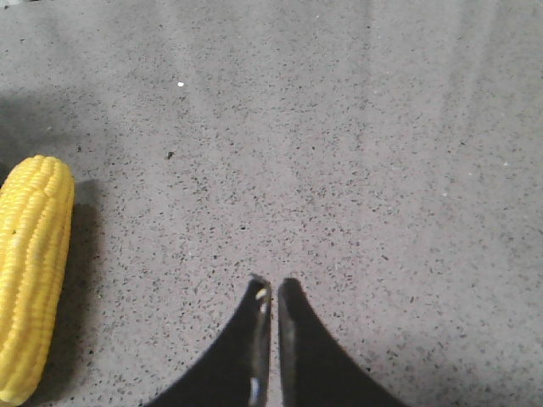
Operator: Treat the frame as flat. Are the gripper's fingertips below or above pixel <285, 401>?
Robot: In the frame, the gripper's fingertips are above pixel <285, 401>.
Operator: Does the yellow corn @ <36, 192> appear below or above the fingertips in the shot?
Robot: In the shot, the yellow corn @ <36, 192> is above the fingertips.
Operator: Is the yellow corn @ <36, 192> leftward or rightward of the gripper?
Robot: Left, that's it.
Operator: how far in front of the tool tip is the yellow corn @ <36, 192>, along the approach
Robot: About 0.141 meters along the axis.
